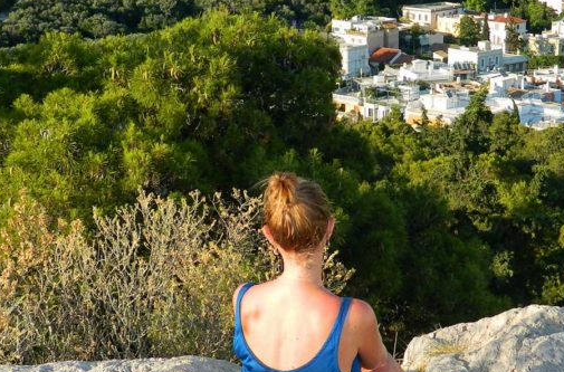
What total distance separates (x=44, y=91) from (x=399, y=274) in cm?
292

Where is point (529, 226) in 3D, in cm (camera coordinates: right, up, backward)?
(288, -47, -1093)

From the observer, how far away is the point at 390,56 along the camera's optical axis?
111 feet

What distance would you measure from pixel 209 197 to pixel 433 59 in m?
29.9

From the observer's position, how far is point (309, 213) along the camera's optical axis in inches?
81.3

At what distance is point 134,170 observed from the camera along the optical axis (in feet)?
17.5

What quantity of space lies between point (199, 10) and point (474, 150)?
1628cm

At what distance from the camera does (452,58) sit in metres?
32.6

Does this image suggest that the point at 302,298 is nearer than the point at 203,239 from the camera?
Yes

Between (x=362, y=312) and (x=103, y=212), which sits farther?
(x=103, y=212)

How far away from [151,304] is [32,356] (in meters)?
0.51

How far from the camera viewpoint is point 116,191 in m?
5.33

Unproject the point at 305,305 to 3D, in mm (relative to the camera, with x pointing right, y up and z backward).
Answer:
(53, -268, -2146)

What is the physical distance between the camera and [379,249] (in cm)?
591

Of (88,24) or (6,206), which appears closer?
(6,206)

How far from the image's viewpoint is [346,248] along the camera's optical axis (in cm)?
587

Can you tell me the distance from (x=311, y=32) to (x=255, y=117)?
1.25 meters

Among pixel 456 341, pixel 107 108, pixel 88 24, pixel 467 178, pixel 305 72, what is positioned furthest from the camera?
pixel 88 24

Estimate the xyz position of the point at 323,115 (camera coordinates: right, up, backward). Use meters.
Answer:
(0.32, 0.55, -7.36)

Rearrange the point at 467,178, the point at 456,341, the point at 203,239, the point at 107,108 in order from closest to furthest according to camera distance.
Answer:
the point at 456,341, the point at 203,239, the point at 107,108, the point at 467,178

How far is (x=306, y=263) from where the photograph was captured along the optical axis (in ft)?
7.04

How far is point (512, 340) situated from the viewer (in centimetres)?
306

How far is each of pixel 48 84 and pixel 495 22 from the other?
32.7m
